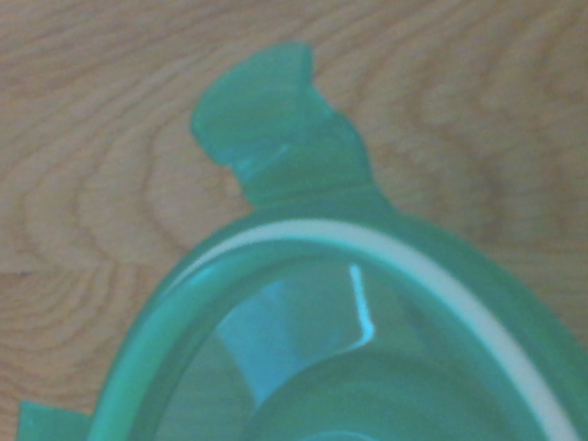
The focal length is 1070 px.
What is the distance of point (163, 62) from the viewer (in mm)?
249

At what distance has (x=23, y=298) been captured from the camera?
0.286 metres

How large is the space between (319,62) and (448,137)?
0.126 feet

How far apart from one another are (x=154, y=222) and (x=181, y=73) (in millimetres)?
34

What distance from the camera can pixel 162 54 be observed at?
0.820 feet

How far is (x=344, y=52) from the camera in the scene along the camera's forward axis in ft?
0.650

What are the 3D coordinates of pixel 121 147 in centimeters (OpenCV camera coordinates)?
(-4.1, -1.7, 25.8)

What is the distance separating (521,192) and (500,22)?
28 millimetres

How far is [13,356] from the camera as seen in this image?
0.938 feet

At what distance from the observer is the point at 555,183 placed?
6.20 inches

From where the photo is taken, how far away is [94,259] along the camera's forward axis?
0.852 feet

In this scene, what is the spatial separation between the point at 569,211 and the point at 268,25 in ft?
0.284

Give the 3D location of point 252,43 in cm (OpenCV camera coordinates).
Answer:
(-0.9, -3.6, 22.1)

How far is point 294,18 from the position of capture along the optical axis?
212 mm

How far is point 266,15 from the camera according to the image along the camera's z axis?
22.0 cm

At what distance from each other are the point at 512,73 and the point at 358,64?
35 millimetres

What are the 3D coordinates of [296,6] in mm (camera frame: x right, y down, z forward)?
(0, -42, 213)
